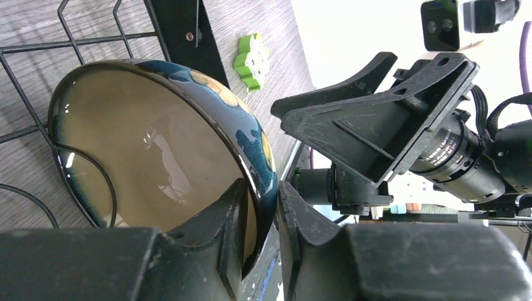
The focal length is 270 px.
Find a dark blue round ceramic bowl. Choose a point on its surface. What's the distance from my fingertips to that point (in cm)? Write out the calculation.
Where the fingertips would meet: pixel (261, 184), depth ≈ 14.9 cm
Dark blue round ceramic bowl: pixel (169, 131), depth ≈ 15.5 cm
Ahead = object depth - fingertip depth = 15.5 - 14.9 = 0.6 cm
Right of the fingertips ≈ -5.3 cm
Down from the fingertips ≈ -3.0 cm
Total distance = √(ahead² + right² + down²) = √(0.6² + (-5.3)² + (-3.0)²) = 6.1 cm
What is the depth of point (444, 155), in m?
0.214
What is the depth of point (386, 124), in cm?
18.5
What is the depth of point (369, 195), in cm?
39.2
